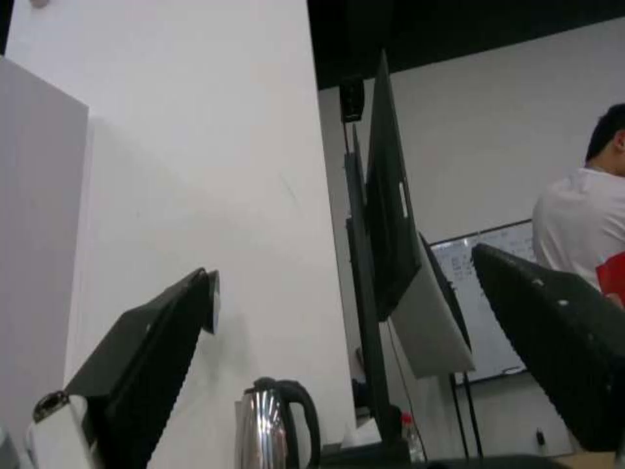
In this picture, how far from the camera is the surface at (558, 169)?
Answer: ~9.4 ft
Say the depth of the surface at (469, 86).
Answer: ~10.3 ft
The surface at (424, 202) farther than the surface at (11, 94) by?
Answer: ~6.9 ft
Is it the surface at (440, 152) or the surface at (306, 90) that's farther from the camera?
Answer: the surface at (440, 152)
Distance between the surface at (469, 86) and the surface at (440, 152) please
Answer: ~2.1 ft
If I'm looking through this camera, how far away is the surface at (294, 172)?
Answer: ~3.2 ft
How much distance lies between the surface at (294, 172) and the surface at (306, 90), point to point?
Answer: ~0.7 ft
